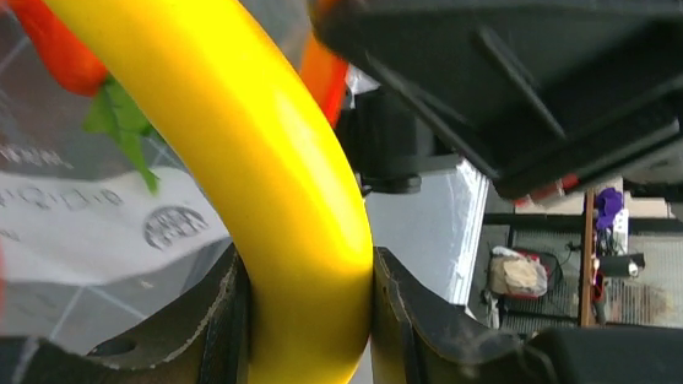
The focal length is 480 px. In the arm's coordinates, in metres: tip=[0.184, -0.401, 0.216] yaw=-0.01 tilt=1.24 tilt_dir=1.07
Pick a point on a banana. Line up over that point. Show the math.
Banana: pixel (221, 95)
Where the gripper would land: (19, 245)
Gap right in the image ≈ -0.055 m, after correcting for the viewing angle (in raw pixels, the point is right of the landing spot)
Gap up in the image ≈ 0.031 m
Image right, in the arm's axes = (cos(yaw), sin(yaw)) = (cos(-0.01), sin(-0.01)) = (1.000, -0.010)
Image up, in the arm's axes = (-sin(yaw), cos(yaw)) = (0.010, 1.000)
Move = gap right * image right + gap up * image up = -0.055 * (1.000, -0.010) + 0.031 * (0.010, 1.000) = (-0.055, 0.032) m
Goal = tip + move = (0.184, -0.401) + (-0.055, 0.032) = (0.129, -0.369) m
Length of the move = sqrt((-0.055)^2 + 0.032^2) = 0.064 m
Lined up before the move (within 0.02 m)? 0.064 >= 0.02, so no
